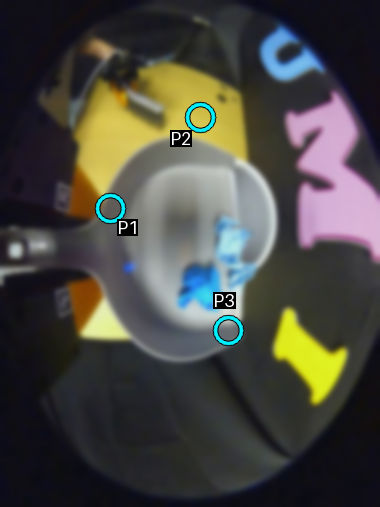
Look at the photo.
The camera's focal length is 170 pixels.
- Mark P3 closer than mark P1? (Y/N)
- N.
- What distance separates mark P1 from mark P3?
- 7.4 inches.
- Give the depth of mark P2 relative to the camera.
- 17.9 inches.
